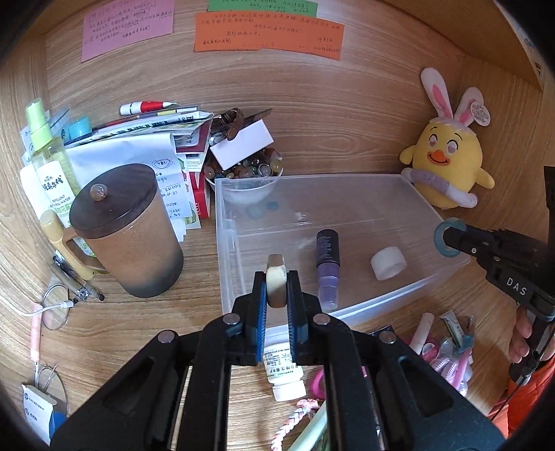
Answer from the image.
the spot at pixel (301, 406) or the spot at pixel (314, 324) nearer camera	The spot at pixel (314, 324).
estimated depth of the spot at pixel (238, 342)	2.7 inches.
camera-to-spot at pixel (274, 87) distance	10.3 inches.
